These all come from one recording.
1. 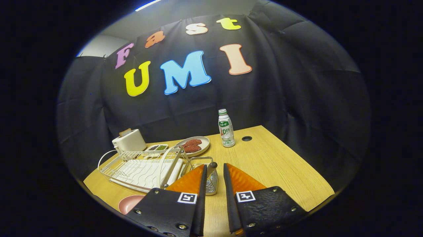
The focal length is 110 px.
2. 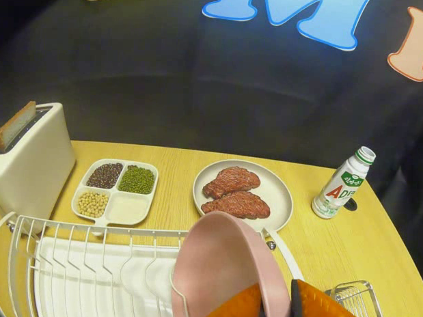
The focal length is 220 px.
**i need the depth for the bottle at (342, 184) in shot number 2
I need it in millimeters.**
370 millimetres or so.

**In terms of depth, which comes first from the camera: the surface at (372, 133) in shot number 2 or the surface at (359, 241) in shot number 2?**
The nearer one is the surface at (359, 241) in shot number 2.

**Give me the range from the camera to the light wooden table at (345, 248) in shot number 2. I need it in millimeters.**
I'd say 364 millimetres.

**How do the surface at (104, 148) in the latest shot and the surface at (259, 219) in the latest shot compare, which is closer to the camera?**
Should be the surface at (259, 219) in the latest shot.

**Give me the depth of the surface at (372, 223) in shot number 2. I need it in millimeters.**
The camera is 433 millimetres from the surface at (372, 223) in shot number 2.

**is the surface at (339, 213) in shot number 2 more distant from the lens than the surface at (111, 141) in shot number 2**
No.

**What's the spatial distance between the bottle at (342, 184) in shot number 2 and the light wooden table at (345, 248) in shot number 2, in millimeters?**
About 159 millimetres.

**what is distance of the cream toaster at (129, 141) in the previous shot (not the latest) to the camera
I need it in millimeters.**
Roughly 503 millimetres.

